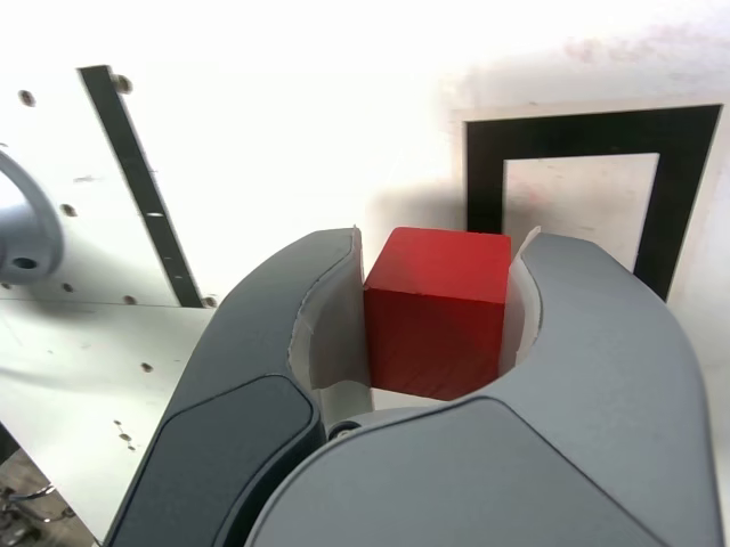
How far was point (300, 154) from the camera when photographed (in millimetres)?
222

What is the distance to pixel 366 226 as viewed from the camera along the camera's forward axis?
23.6 cm

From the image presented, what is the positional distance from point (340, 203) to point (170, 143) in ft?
0.316

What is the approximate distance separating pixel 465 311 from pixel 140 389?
0.340 m

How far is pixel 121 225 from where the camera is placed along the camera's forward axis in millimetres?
273

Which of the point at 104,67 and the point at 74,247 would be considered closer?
the point at 104,67

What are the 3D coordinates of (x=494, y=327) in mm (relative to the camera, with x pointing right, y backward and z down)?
(34, -112, 14)

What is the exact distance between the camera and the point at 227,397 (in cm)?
7.3

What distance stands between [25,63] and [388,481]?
0.284m

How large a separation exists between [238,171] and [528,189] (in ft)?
0.479

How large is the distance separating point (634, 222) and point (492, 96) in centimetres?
8.8

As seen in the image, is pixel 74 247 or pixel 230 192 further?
pixel 74 247

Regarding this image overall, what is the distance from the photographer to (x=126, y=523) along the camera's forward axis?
5.8 centimetres

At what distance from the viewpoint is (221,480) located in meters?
0.061

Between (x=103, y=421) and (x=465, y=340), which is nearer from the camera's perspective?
(x=465, y=340)

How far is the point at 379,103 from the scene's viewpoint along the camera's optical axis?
20.0cm

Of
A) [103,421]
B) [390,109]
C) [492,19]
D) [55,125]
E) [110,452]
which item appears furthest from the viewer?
[110,452]

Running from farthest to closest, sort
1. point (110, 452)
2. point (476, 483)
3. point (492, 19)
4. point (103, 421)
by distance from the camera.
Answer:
point (110, 452) > point (103, 421) > point (492, 19) > point (476, 483)

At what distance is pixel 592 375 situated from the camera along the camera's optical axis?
65mm

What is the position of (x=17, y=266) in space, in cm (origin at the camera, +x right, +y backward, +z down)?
(-22.5, -28.9, -0.5)

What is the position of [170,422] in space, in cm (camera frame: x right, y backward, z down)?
(-3.0, -7.0, 2.3)

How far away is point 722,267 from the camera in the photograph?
20.4 centimetres

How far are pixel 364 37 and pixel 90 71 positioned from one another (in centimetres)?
14.3
